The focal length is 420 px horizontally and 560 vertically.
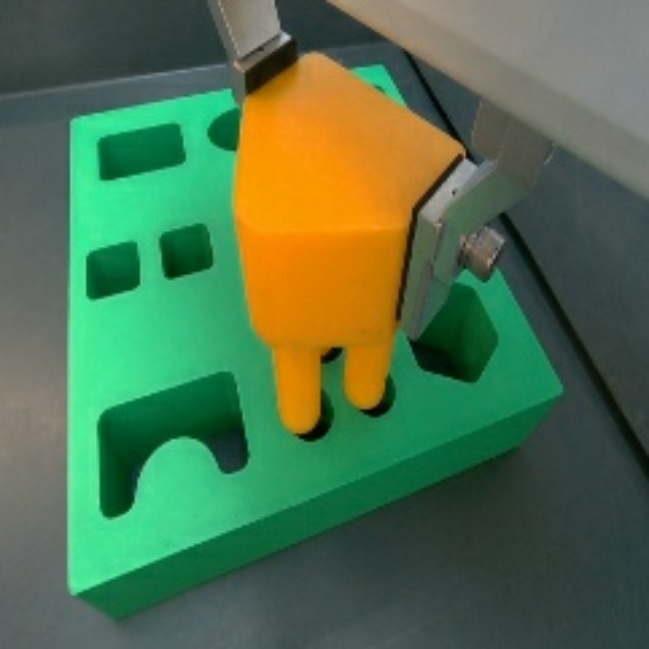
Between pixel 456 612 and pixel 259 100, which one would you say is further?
pixel 456 612

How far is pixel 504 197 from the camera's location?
0.327 ft

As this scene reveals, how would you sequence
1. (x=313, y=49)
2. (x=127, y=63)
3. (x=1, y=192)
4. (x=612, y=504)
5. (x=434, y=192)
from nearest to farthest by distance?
(x=434, y=192), (x=612, y=504), (x=1, y=192), (x=127, y=63), (x=313, y=49)

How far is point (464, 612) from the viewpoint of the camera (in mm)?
207

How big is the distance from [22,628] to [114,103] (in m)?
0.308

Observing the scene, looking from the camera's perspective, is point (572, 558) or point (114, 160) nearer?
point (572, 558)

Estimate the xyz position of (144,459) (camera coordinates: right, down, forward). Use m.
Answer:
(-0.095, 0.053, 0.220)

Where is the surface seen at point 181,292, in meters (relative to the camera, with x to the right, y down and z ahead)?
(-0.075, -0.013, 0.218)

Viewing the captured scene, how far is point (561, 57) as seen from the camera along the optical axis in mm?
61

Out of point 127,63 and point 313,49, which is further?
point 313,49

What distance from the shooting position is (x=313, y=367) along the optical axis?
159 mm

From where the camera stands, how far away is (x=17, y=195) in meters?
0.307

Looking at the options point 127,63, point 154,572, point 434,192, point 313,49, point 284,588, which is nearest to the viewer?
point 434,192

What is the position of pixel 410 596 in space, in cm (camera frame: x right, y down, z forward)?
(4.3, 10.1, 20.9)

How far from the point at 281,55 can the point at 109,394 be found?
13.4cm

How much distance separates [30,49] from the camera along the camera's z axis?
344 mm

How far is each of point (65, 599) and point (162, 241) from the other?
0.143 meters

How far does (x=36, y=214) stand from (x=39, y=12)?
0.438 ft

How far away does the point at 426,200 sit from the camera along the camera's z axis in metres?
0.114

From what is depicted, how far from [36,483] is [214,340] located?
114mm

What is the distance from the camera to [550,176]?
0.994 feet

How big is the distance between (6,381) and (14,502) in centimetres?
5.9

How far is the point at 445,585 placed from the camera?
21.2 centimetres
